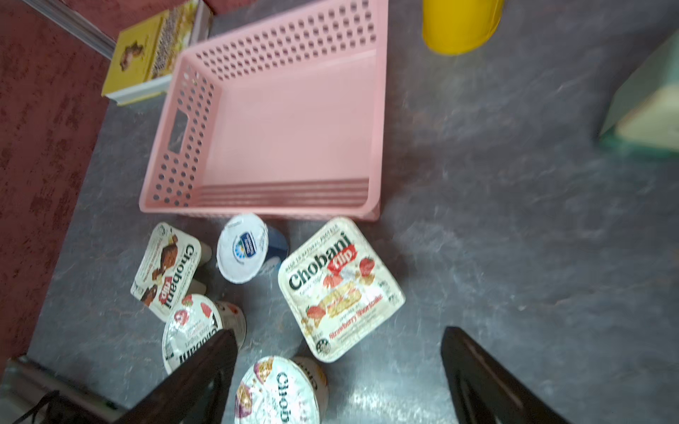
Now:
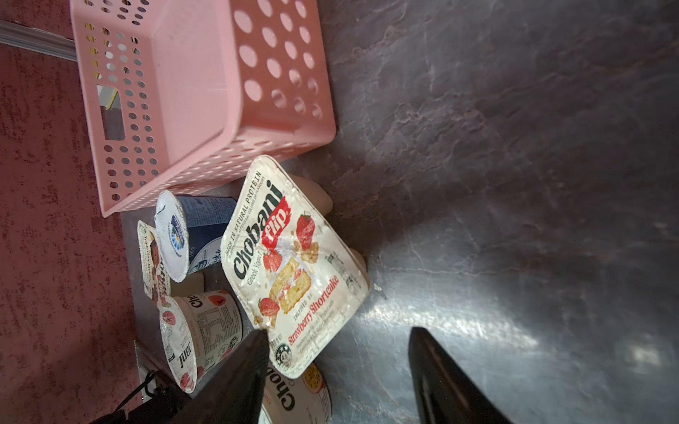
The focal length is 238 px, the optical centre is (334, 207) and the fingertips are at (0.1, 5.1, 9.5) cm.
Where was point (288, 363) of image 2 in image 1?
[327, 351]
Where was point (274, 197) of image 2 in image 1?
[344, 242]
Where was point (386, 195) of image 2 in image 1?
[402, 259]
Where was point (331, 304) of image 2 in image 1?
[374, 310]
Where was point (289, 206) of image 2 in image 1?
[356, 250]
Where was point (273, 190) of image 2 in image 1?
[345, 238]
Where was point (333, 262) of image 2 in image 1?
[382, 286]
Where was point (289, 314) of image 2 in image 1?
[335, 317]
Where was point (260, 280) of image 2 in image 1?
[313, 292]
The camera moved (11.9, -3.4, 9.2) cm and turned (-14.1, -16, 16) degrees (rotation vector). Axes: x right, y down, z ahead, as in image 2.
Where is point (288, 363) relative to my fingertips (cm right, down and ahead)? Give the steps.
In image 1: (327, 351)
Lens distortion: small
Corrected for the turn = (327, 351) rotated by (14.1, 16, -16) degrees = (422, 273)
Disparity in x = 422 - 288 = 134 px
Pixels from centre = 422 - 334 = 88 px
Depth = (focal length * move right - pixels from centre * move ahead) / disparity = (238 * 11.9 - 88 * 9.2) / 134 = (2832.2 - 809.6) / 134 = 2022.6 / 134 = 15.1 cm
Right of the camera ~ -2.9 cm
Down from the camera ~ 9.3 cm
From the fingertips = (right, down, depth) - fingertips = (-2.9, 9.3, 15.1) - (0.1, 5.1, 9.5) = (-3.0, 4.2, 5.6) cm
Would the fingertips close on that exact spot? no
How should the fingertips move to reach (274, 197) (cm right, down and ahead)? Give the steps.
In image 1: (344, 242)
Lens distortion: small
Corrected for the turn = (344, 242) rotated by (14.1, 16, -16) degrees = (414, 170)
Disparity in x = 414 - 274 = 140 px
Pixels from centre = 414 - 334 = 80 px
Depth = (focal length * move right - pixels from centre * move ahead) / disparity = (238 * 11.9 - 80 * 9.2) / 140 = (2832.2 - 736) / 140 = 2096.2 / 140 = 15.0 cm
Right of the camera = (x - centre x) * depth / focal length = (274 - 334) * 15.0 / 238 = -3.8 cm
Down from the camera = (y - centre y) * depth / focal length = (197 - 207) * 15.0 / 238 = -0.6 cm
From the fingertips = (right, down, depth) - fingertips = (-3.8, -0.6, 15.0) - (0.1, 5.1, 9.5) = (-3.9, -5.7, 5.5) cm
Would the fingertips close on that exact spot? no
